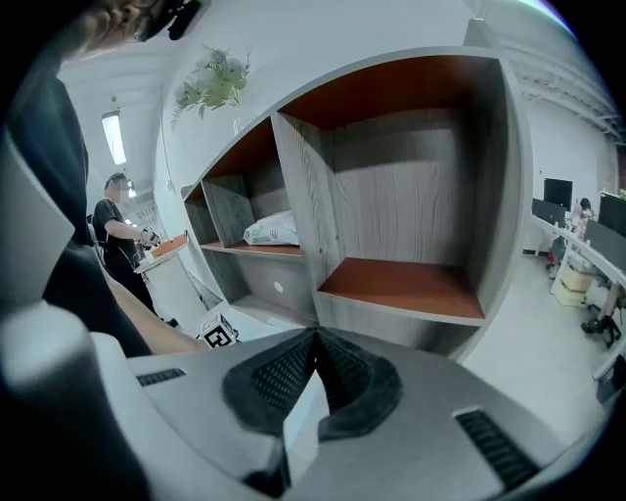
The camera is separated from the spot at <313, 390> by 12.5 inches.
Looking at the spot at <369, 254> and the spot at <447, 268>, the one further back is the spot at <369, 254>.
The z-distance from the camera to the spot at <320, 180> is 9.2 inches.
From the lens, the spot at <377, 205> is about 10.0 inches away.
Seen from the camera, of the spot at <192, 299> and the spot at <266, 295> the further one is the spot at <192, 299>.
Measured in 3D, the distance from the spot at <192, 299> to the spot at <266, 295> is 36.8 inches.
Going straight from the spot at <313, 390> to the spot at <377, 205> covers 19.0 inches.
